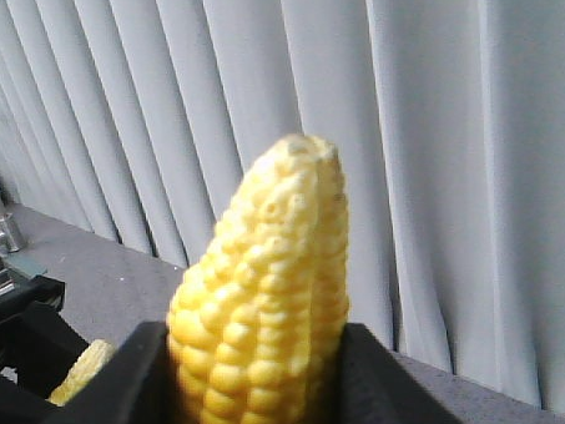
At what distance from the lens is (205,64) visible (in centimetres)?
83.6

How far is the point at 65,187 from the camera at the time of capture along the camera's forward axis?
139.3 centimetres

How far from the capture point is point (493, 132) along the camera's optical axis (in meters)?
0.587

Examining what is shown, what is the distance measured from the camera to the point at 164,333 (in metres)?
0.109

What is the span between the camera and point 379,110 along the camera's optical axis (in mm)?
668

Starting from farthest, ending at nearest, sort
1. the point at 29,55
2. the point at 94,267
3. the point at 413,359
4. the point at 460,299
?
the point at 94,267 > the point at 29,55 > the point at 413,359 > the point at 460,299

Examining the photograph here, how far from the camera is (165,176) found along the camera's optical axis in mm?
1080

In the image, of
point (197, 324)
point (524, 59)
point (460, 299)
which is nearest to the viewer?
point (197, 324)

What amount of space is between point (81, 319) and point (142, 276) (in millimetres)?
150

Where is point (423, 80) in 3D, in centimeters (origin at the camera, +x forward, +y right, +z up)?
(63.8, 14.3, 13.4)

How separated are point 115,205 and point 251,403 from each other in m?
1.228

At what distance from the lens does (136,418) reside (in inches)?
3.34

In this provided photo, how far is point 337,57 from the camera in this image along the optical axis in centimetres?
69.3

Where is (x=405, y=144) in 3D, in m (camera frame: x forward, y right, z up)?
(0.675, 0.133, 0.074)

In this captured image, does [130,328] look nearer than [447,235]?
No

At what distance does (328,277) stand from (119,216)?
1244 millimetres

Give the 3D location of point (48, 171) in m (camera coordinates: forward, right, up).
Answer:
(1.402, -0.542, 0.094)

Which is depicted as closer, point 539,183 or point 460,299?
point 539,183

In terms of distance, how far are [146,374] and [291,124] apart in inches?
28.75

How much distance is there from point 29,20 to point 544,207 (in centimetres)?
90.9

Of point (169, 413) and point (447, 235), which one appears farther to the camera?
point (447, 235)

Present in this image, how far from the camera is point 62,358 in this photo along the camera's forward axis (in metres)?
0.316

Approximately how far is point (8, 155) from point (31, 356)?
1325 millimetres
